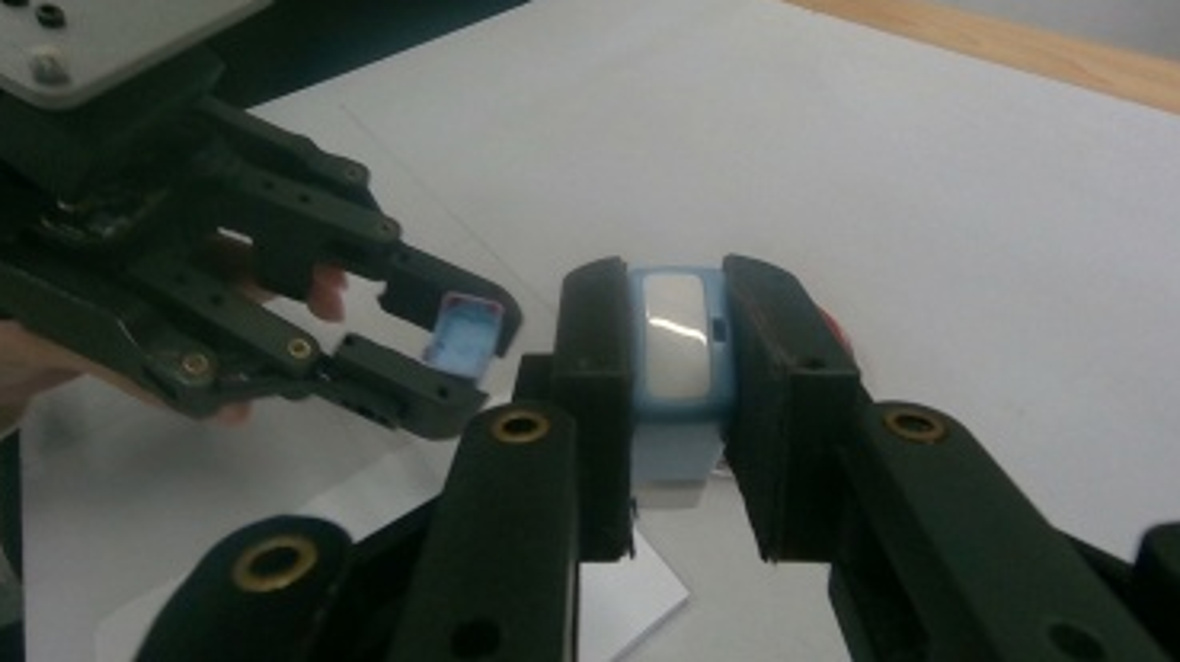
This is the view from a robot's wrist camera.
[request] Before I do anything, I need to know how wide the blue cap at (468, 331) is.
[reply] 0.7in
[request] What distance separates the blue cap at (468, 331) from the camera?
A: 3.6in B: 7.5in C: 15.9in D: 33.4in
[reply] B
